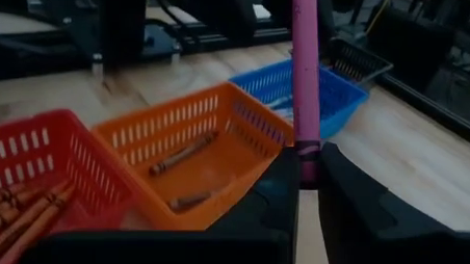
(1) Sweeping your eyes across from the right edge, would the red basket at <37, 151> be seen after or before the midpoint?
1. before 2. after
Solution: 2
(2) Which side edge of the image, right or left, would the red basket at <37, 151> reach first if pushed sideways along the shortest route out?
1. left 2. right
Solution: 1
